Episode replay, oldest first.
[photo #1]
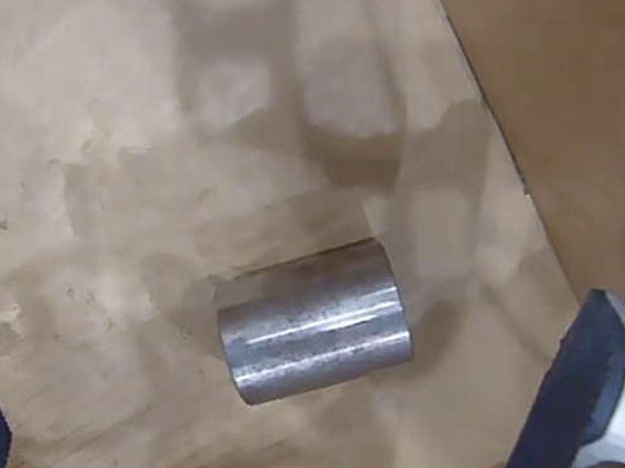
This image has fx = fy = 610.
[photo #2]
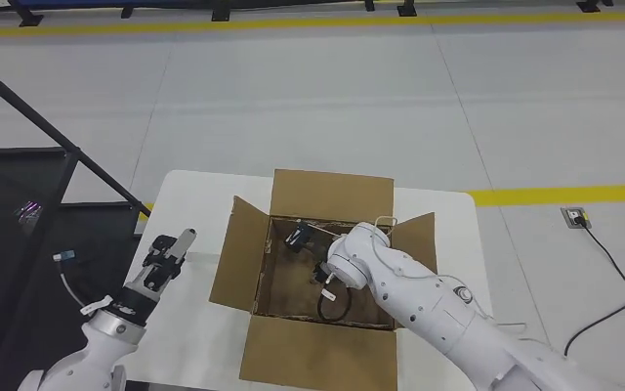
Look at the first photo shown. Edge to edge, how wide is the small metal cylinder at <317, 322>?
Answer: 0.057 m
